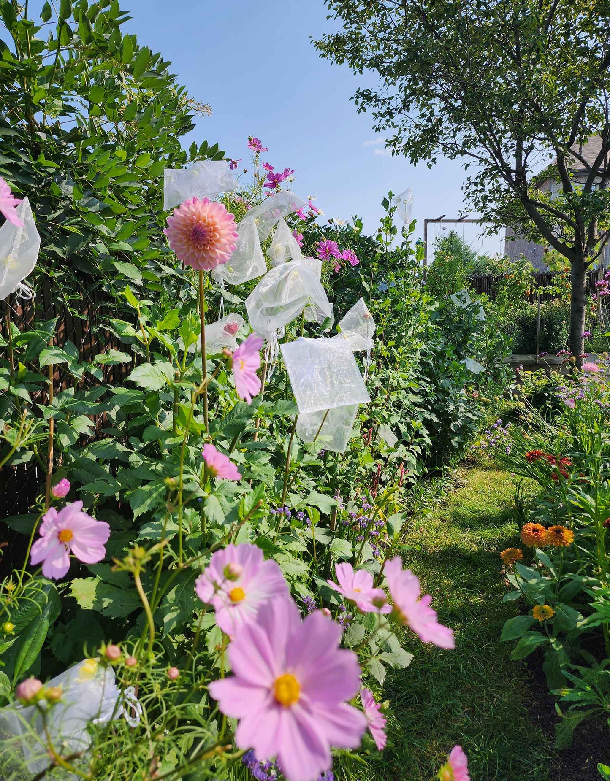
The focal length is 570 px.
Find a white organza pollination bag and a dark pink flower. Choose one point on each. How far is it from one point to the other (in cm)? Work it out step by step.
White organza pollination bag: at (197, 182), depth ≈ 119.9 cm
Dark pink flower: at (248, 368), depth ≈ 75.2 cm
Gap across the image ≈ 43.5 cm
Depth gap = 119.9 − 75.2 = 44.7 cm
Total distance = √(gap across the image² + depth gap²) = √(43.5² + 44.7²) = 62.4 cm
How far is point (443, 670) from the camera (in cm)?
149.5
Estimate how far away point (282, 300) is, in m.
1.181
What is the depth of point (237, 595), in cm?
52.9
